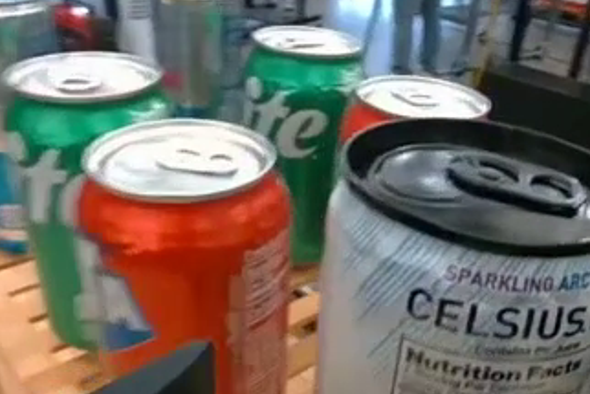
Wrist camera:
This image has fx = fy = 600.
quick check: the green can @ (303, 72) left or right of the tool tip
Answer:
left
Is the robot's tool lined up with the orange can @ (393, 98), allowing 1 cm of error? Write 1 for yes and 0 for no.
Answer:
0
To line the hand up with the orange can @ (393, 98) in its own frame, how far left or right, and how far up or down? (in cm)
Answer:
right by 0.2 / up by 3.1
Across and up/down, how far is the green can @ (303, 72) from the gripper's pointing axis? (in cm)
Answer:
left by 4.0 / up by 3.8
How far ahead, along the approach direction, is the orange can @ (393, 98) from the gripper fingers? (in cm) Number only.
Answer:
16.2
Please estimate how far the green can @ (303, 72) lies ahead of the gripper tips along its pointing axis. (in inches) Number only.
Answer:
8.1
